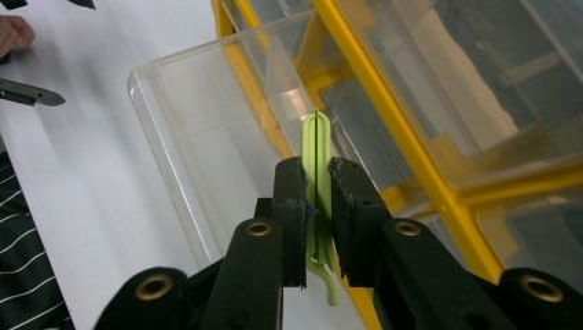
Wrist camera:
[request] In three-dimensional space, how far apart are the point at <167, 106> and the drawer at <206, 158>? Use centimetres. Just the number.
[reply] 17.6
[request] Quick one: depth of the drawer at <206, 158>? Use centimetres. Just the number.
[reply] 33.5
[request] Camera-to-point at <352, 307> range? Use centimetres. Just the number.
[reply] 31.5
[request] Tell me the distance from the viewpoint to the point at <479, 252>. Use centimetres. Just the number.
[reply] 12.4
